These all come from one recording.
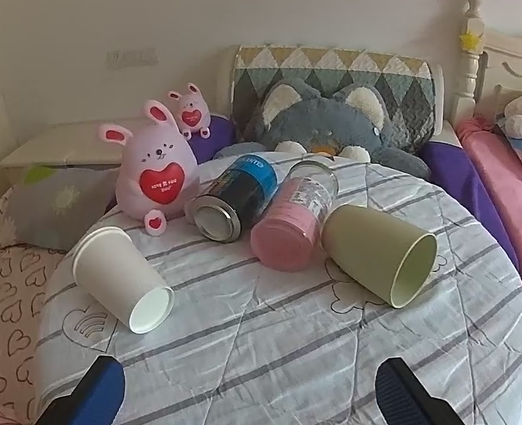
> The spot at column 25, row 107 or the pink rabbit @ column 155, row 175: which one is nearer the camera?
The pink rabbit @ column 155, row 175.
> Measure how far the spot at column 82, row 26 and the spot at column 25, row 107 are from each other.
About 25 inches.
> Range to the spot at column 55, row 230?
About 43 inches.
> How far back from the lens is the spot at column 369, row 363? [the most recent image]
About 11 inches.
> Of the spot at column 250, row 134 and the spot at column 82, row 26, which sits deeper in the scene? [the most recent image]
The spot at column 82, row 26.
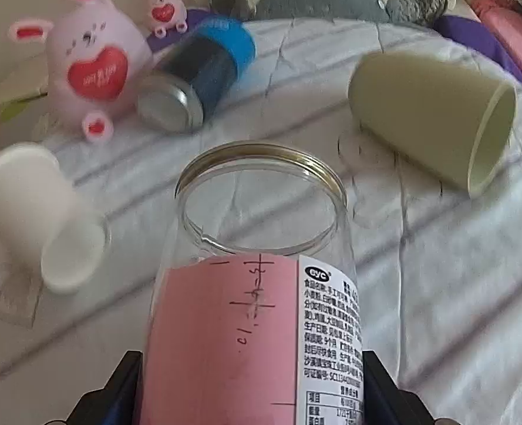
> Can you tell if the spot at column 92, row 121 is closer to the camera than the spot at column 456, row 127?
No.
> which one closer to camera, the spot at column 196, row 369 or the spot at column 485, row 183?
The spot at column 196, row 369.
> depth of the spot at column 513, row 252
About 7 inches.
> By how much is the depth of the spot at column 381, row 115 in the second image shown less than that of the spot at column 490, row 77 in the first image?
33 inches.
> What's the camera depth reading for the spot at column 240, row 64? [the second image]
About 12 inches.
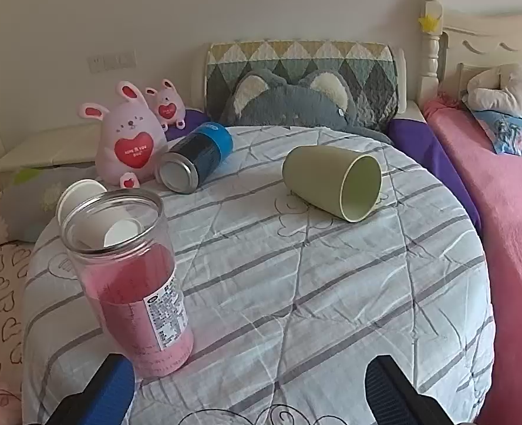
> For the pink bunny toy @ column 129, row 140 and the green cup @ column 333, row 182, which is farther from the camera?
The pink bunny toy.
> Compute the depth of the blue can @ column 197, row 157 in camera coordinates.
About 18 inches.
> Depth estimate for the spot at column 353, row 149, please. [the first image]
About 39 inches.
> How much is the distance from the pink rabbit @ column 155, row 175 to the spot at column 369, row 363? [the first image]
About 13 inches.
